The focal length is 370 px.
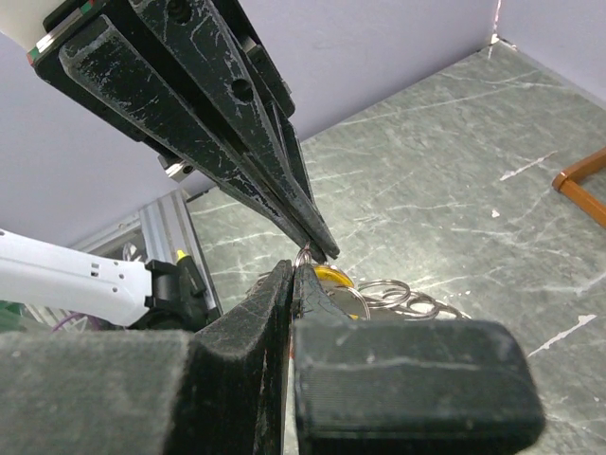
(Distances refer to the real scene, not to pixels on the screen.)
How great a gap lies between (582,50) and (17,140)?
916mm

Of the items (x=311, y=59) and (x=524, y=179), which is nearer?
(x=524, y=179)

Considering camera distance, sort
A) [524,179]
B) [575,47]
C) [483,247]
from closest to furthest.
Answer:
[483,247], [524,179], [575,47]

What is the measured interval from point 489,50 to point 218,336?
0.863 metres

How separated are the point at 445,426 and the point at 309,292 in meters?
0.076

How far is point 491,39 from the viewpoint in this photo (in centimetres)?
78.9

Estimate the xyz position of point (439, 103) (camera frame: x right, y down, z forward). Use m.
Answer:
(0.246, -0.229, 0.703)

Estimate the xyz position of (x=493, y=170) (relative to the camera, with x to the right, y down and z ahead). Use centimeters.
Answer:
(29.7, -8.8, 59.9)

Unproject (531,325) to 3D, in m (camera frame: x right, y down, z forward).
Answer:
(0.279, 0.127, 0.465)

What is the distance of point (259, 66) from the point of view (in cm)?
17.3

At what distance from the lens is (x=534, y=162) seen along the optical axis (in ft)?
1.933

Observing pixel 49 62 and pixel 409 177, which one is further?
pixel 409 177

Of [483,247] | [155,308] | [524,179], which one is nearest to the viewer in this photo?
[155,308]

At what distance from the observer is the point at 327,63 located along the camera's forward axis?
0.672 m

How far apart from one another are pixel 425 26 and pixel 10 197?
2.601 ft

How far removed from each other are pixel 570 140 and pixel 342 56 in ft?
1.339

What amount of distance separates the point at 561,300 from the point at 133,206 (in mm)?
725

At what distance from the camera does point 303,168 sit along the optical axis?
19.7cm

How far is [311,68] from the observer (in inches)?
26.20

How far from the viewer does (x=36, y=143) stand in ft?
1.839

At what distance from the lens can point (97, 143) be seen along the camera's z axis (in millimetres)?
601

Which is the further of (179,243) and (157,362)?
(179,243)

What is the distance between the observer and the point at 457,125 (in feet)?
2.180
